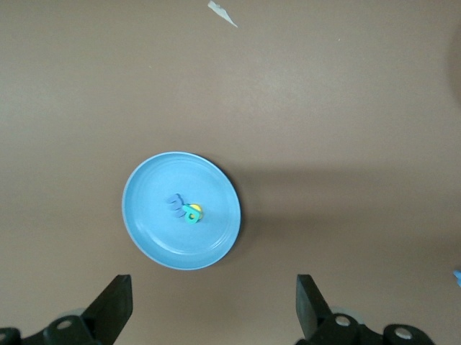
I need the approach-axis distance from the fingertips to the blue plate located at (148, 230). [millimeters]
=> ~305 millimeters
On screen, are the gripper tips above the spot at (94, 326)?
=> yes
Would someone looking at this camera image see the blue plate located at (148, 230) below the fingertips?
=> no
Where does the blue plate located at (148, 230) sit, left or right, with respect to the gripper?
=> left
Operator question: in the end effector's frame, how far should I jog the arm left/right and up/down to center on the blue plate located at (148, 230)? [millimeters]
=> left 134 millimeters; down 58 millimeters
